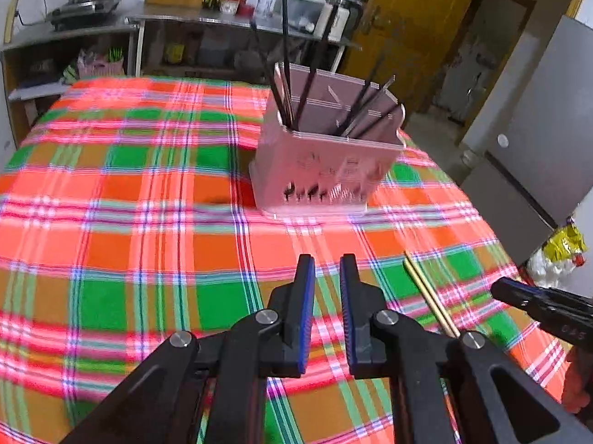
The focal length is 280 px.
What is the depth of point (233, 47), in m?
1.376
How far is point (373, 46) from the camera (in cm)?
153.6
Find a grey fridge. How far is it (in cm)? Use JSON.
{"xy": [560, 148], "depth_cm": 83.0}
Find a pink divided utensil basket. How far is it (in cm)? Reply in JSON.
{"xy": [309, 172], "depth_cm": 28.6}
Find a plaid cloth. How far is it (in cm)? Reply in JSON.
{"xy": [121, 232], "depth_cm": 21.2}
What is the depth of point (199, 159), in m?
0.320
